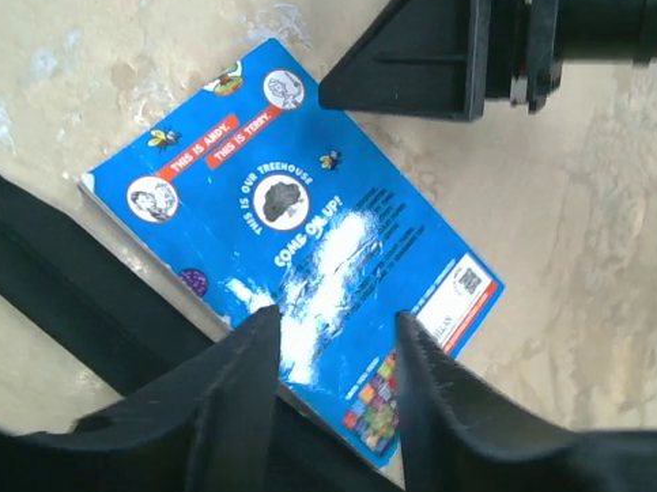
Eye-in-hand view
> Point <358, 299> or point <611, 396>: which one is nearer the camera?
Point <358, 299>
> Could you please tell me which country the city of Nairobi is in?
Nairobi is in Kenya.
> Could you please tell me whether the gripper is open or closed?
It is open.
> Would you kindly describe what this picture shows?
A glossy blue book with its back cover facing up lies on a beige, mottled surface, with black gripper fingers at the bottom and other black objects nearby.
> What's the depth to point <495, 40>?
21.0 centimeters
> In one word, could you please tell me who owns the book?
Unknown
